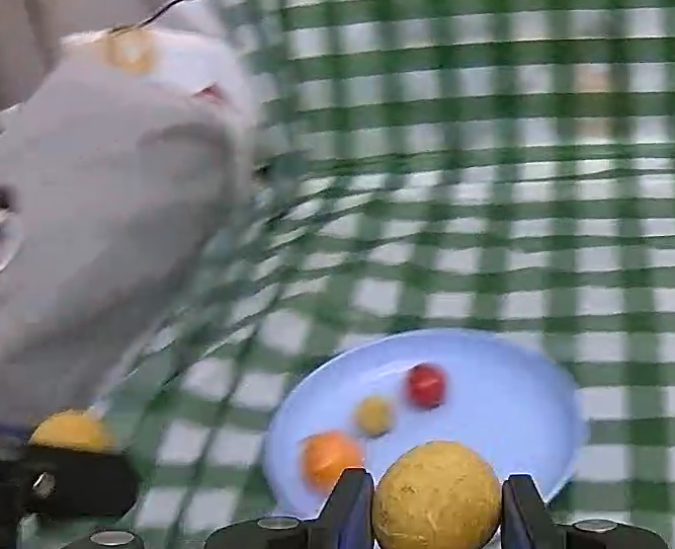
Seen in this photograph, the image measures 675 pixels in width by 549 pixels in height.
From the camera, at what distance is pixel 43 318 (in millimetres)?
508

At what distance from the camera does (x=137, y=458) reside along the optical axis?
49.3 cm

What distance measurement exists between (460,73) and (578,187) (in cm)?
17.9

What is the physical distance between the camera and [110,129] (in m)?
0.648

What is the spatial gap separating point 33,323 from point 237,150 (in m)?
0.326

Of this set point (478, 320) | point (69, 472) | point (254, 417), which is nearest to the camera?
point (69, 472)

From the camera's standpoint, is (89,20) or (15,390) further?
(89,20)

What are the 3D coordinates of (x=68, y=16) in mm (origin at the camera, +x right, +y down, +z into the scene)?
(-454, -424, 1151)

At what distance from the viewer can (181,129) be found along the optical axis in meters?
0.697

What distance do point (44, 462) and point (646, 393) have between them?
396mm

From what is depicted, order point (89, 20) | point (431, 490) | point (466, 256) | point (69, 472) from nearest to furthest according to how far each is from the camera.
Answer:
1. point (431, 490)
2. point (69, 472)
3. point (466, 256)
4. point (89, 20)

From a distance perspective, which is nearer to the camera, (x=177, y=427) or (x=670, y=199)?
(x=177, y=427)

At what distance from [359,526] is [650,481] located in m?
0.352

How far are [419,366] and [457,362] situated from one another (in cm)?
3.3

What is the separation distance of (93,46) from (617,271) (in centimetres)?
59.2

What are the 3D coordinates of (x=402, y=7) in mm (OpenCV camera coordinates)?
(63, -283, 767)

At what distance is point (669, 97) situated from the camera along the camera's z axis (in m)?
0.719

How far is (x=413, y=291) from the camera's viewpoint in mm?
625

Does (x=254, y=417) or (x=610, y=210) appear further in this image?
(x=610, y=210)

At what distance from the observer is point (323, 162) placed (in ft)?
2.762

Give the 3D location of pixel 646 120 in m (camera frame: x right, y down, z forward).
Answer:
(0.319, -0.166, 0.737)

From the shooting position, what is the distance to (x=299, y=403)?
50.4 centimetres

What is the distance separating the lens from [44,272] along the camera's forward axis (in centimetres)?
52.1
